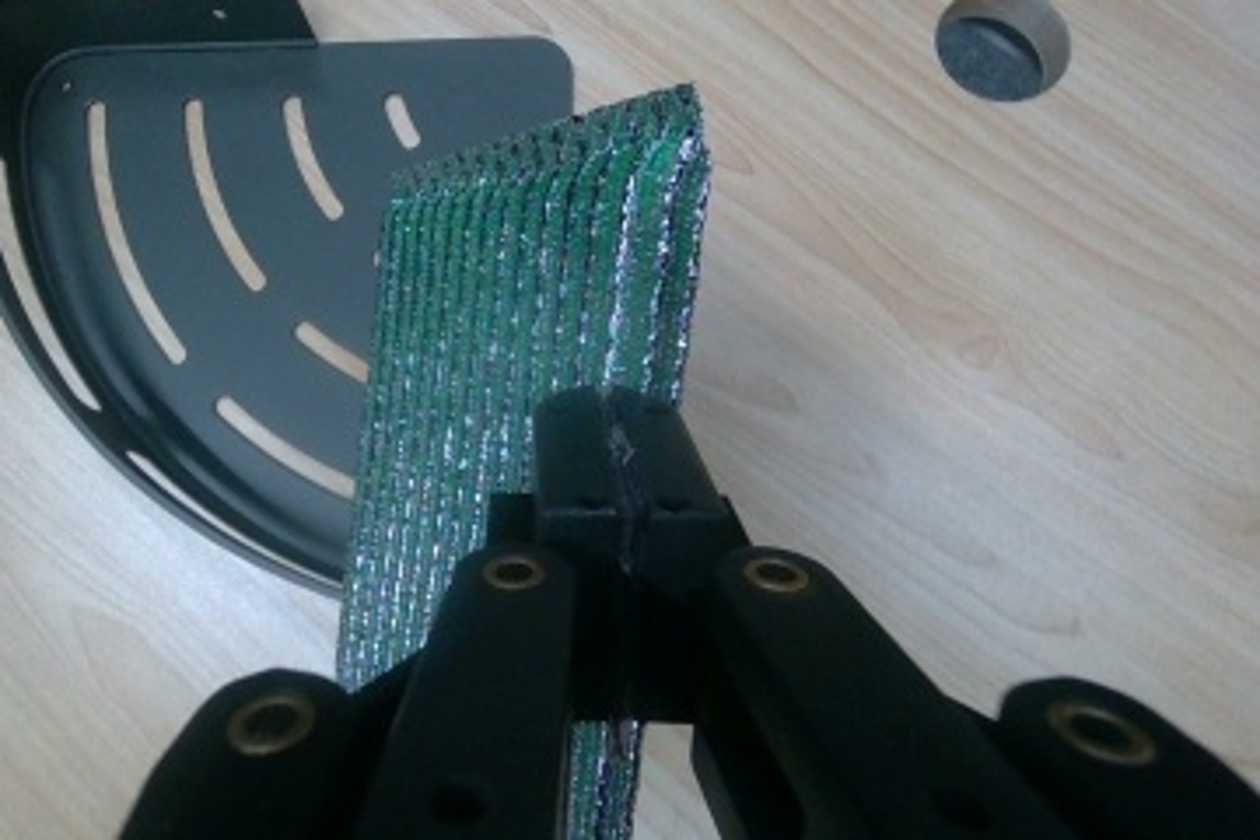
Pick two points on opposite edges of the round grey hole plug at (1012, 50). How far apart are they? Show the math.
True size ≈ 5.1 cm
Edges: (936, 50), (1069, 50)
Size in the image = 1069 - 936 = 133 px
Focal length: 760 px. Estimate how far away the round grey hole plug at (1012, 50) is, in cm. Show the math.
Depth = focal length · true size / size in the image = 760 · 5.1 / 133 = 29.1 cm
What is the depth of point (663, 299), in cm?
11.2
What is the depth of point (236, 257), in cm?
29.0
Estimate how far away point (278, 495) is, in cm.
27.3
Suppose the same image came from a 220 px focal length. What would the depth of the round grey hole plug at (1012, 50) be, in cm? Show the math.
Depth = focal length · true size / size in the image = 220 · 5.1 / 133 = 8.4 cm
